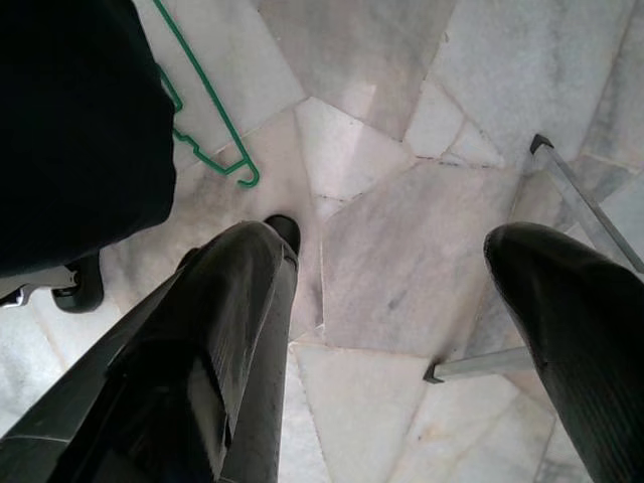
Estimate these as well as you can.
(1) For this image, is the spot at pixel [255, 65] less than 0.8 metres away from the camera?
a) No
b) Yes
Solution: b
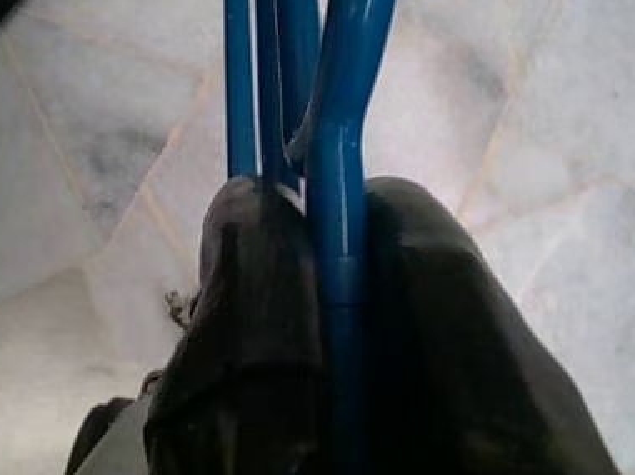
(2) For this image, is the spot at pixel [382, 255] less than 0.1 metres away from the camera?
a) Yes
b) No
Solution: a
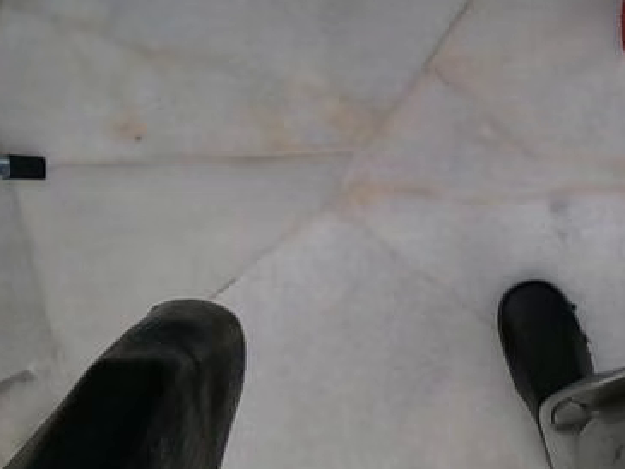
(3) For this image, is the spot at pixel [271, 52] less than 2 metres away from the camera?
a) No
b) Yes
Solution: b
